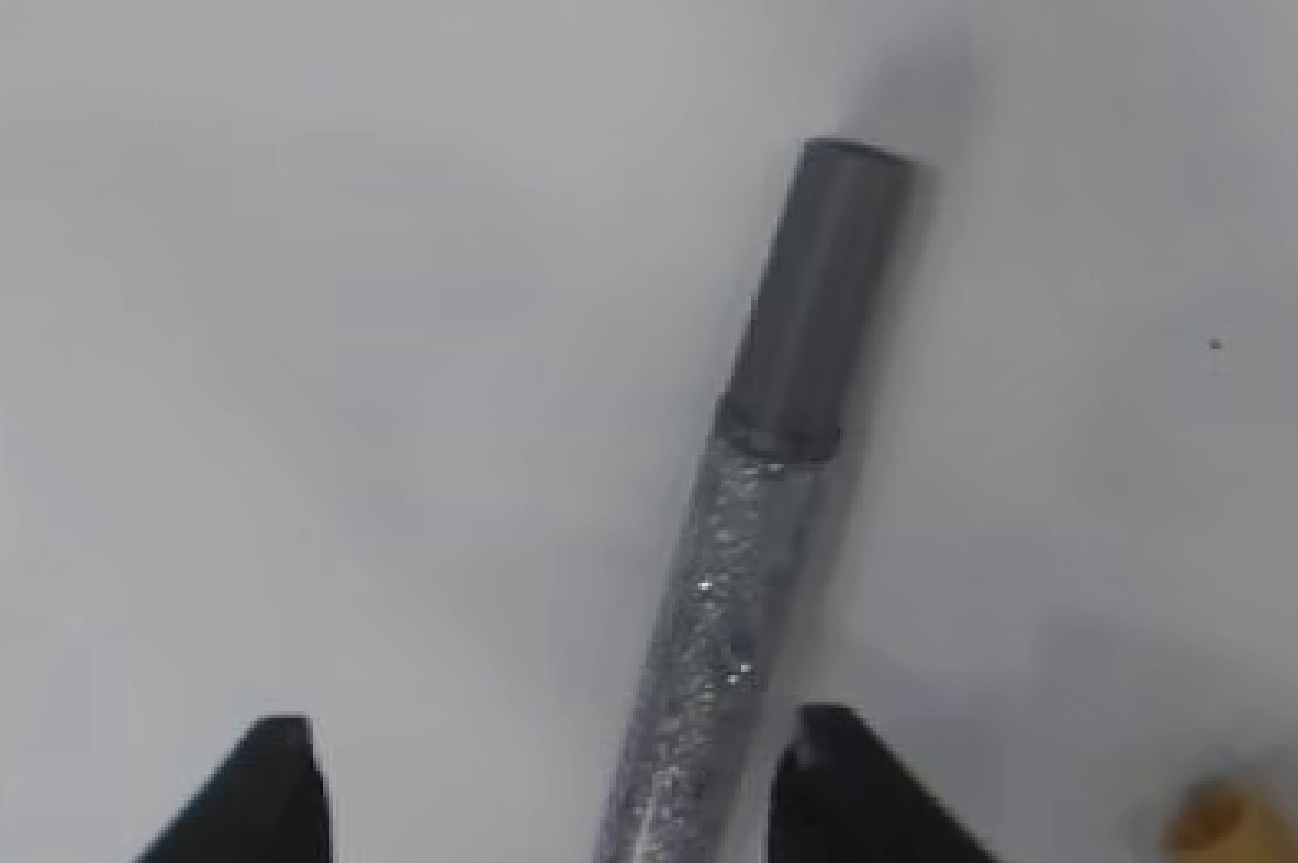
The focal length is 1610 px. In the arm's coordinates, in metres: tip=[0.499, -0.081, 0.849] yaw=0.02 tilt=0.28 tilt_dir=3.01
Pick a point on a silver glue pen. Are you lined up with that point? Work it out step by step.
Silver glue pen: pixel (769, 456)
Spot straight below the gripper: (679, 448)
Error right in the image ~ 0.010 m
Error up in the image ~ 0.005 m
Image right, in the arm's axes = (cos(yaw), sin(yaw)) = (cos(0.02), sin(0.02)) = (1.000, 0.020)
Image up, in the arm's axes = (-sin(yaw), cos(yaw)) = (-0.020, 1.000)
Move = error right * image right + error up * image up = 0.010 * (1.000, 0.020) + 0.005 * (-0.020, 1.000) = (0.010, 0.005) m
Goal = tip + move = (0.499, -0.081) + (0.010, 0.005) = (0.509, -0.076) m
Distance to move = sqrt(0.010**2 + 0.005**2) = 0.011 m
Lined up (within 0.02 m)? 0.011 < 0.02, so yes
